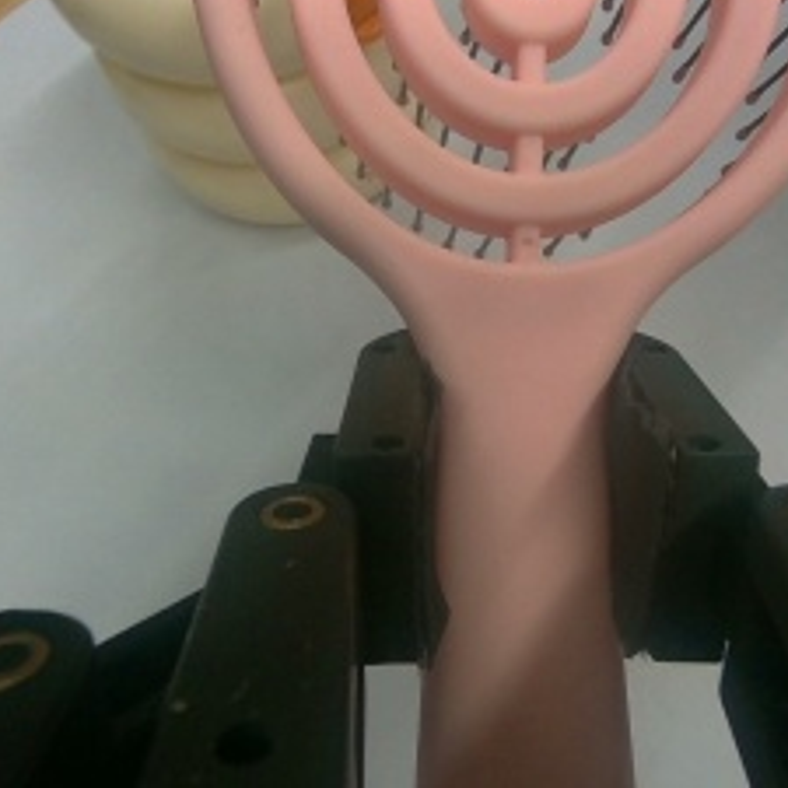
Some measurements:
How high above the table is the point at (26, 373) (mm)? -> ~0 millimeters
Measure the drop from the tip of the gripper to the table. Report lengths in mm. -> ~111 millimeters
